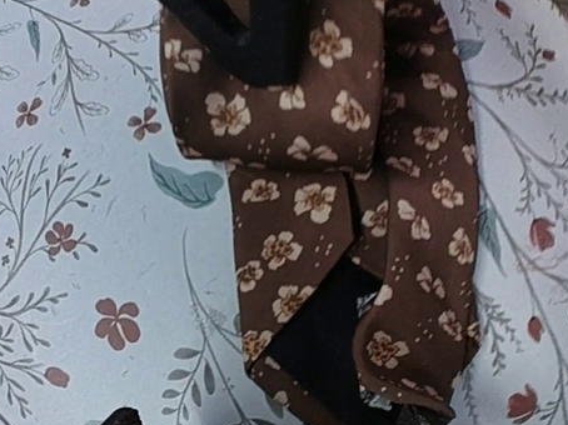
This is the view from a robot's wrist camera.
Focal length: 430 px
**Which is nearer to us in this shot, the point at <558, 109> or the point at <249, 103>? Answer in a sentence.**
It looks like the point at <249, 103> is nearer.

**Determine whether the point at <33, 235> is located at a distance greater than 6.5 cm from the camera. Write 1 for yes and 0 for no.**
1

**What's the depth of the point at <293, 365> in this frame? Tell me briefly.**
11.3 cm.

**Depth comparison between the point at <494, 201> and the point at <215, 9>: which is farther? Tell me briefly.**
The point at <494, 201>, by depth.

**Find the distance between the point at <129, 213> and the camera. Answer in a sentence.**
The depth is 13.3 cm.

